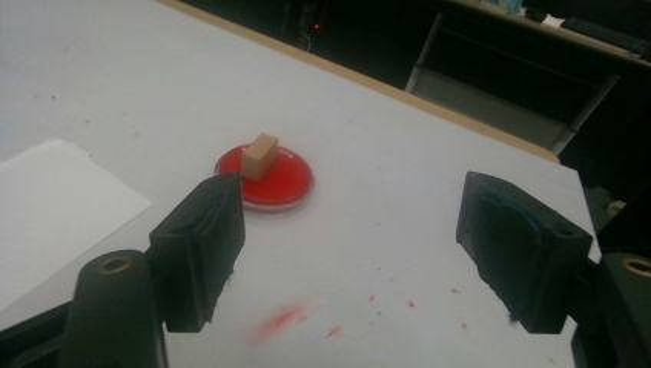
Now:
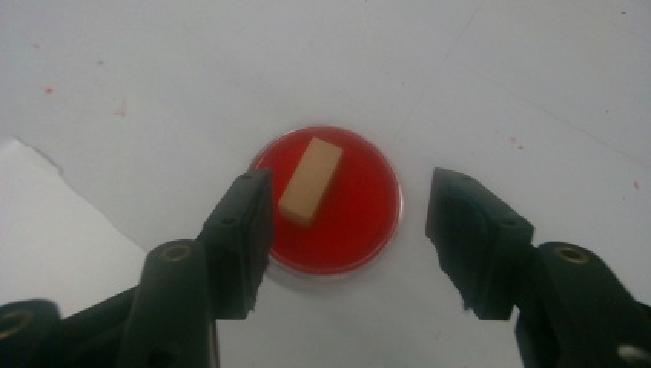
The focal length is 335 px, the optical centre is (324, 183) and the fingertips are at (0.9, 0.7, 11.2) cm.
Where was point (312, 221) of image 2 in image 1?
[261, 178]
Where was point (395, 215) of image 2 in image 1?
[311, 182]
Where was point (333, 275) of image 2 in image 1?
[276, 206]
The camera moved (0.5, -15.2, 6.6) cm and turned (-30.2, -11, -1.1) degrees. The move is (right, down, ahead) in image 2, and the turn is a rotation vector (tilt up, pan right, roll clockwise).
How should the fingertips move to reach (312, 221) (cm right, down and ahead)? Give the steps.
Match in image 1: (261, 178)
Lens distortion: small
Without the rotation = (261, 178) rotated by (30.2, 11, 1.1) degrees = (325, -18)
Shift in y = -18 - 221 = -239 px
Pixels from centre = -18 - 183 = -201 px
Depth = (focal length * move down - pixels from centre * move ahead) / shift = (335 * (-15.2) - (-201) * 6.6) / (-239) = (-5092 - (-1326.6)) / (-239) = -3765.4 / (-239) = 15.8 cm
Right of the camera = (x - centre x) * depth / focal length = (312 - 324) * 15.8 / 335 = -0.6 cm
Down from the camera = (y - centre y) * depth / focal length = (221 - 183) * 15.8 / 335 = 1.8 cm
Offset = (right, down, depth) - fingertips = (-0.6, 1.8, 15.8) - (0.9, 0.7, 11.2) = (-1.5, 1.1, 4.6) cm
Would the fingertips close on that exact spot? no
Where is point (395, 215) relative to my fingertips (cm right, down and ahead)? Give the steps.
Match in image 1: (311, 182)
Lens distortion: small
Without the rotation = (311, 182) rotated by (30.2, 11, 1.1) degrees = (382, -15)
Shift in y = -15 - 215 = -230 px
Pixels from centre = -15 - 183 = -198 px
Depth = (focal length * move down - pixels from centre * move ahead) / shift = (335 * (-15.2) - (-198) * 6.6) / (-230) = (-5092 - (-1306.8)) / (-230) = -3785.2 / (-230) = 16.5 cm
Right of the camera = (x - centre x) * depth / focal length = (395 - 324) * 16.5 / 335 = 3.5 cm
Down from the camera = (y - centre y) * depth / focal length = (215 - 183) * 16.5 / 335 = 1.6 cm
Offset = (right, down, depth) - fingertips = (3.5, 1.6, 16.5) - (0.9, 0.7, 11.2) = (2.6, 0.9, 5.3) cm
Would the fingertips close on that exact spot? no
